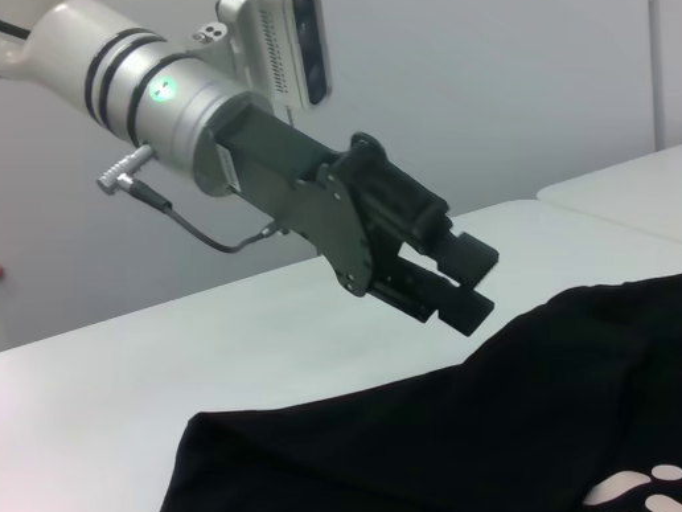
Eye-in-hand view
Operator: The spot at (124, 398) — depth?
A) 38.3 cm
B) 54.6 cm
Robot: B
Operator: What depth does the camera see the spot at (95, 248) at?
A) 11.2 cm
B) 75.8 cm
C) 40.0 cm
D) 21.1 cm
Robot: B
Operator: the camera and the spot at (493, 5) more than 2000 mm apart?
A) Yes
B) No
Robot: B
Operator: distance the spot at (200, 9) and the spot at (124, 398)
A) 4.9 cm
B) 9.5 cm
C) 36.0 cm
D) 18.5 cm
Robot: C
